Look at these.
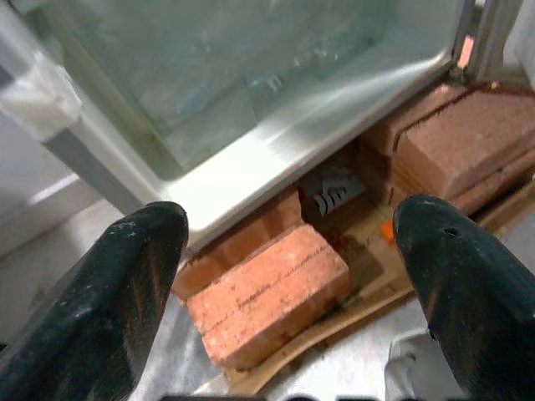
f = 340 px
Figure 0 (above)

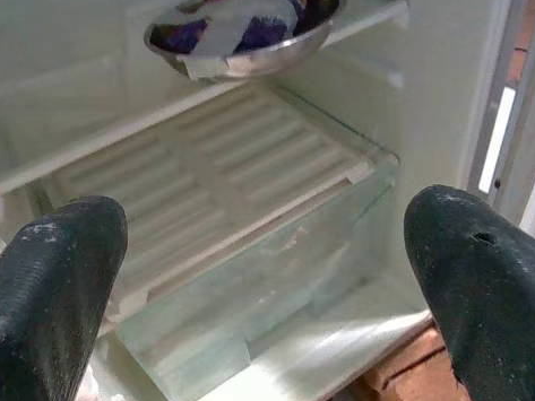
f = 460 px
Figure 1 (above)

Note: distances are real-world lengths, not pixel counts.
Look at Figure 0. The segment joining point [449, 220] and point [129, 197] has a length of 272 mm.
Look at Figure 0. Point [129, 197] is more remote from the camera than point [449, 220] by 217 mm.
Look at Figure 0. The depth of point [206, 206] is 398 mm.
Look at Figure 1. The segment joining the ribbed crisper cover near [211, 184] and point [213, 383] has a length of 270 mm.
